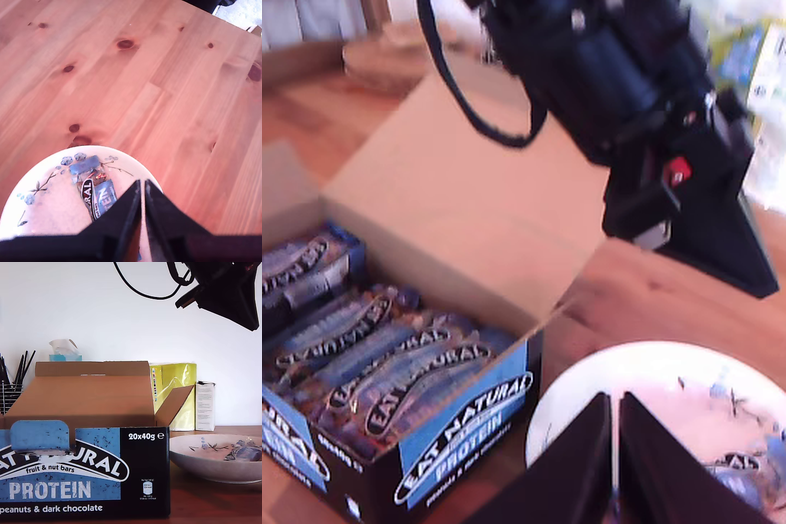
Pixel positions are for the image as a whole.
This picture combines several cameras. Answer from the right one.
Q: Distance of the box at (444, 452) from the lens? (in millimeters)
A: 392 millimeters
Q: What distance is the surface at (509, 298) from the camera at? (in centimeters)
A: 44.9 centimeters
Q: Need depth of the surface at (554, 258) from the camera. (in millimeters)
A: 452 millimeters
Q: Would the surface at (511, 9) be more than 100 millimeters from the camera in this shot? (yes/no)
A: Yes
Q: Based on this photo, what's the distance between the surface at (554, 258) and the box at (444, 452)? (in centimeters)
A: 14.7 centimeters
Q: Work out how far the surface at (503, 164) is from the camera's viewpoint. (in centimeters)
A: 50.6 centimeters
